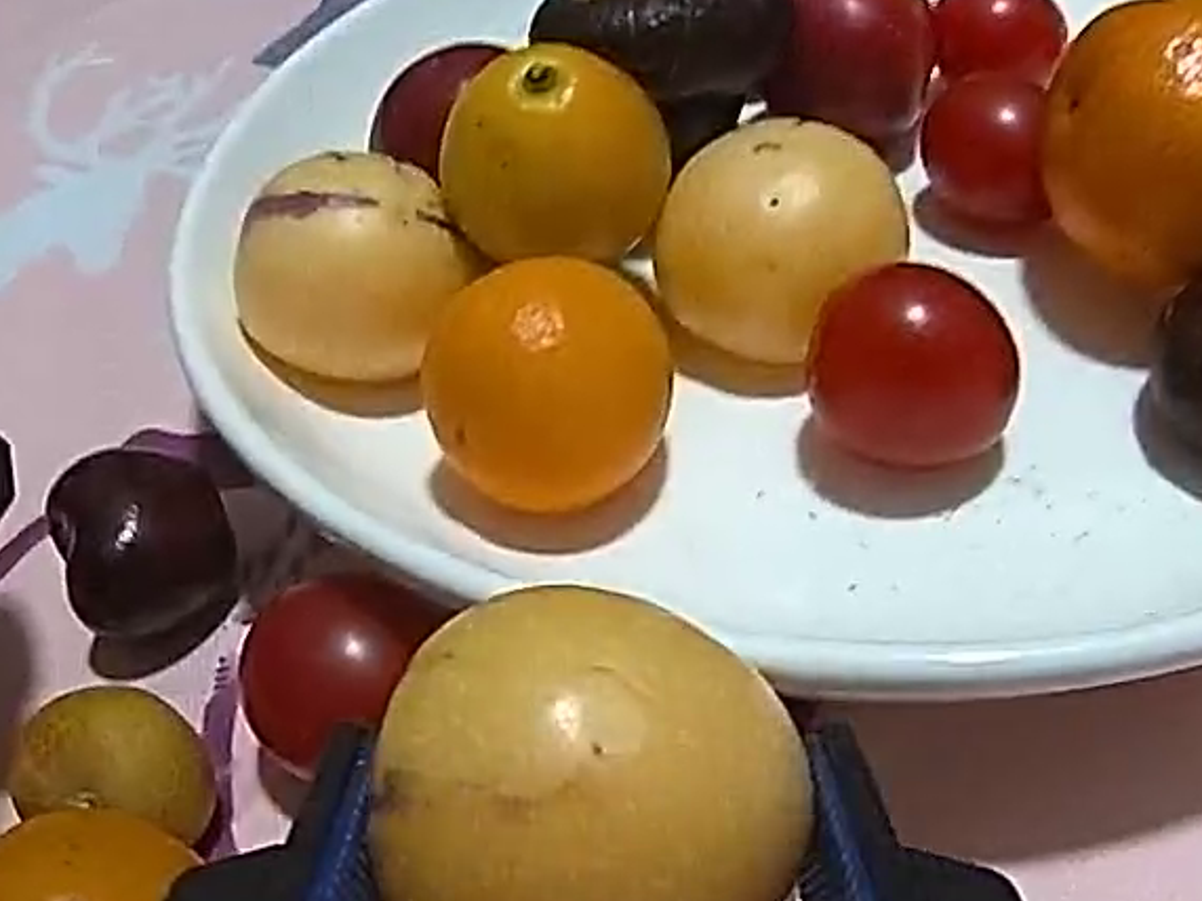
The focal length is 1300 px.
Q1. Can you estimate how wide the red tomato at column 910, row 350 actually is (cm)?
A1. 2.9 centimeters

Q2. How far does the red tomato at column 910, row 350 lie from the point of view of this shot (cm)?
A2. 17.5 centimeters

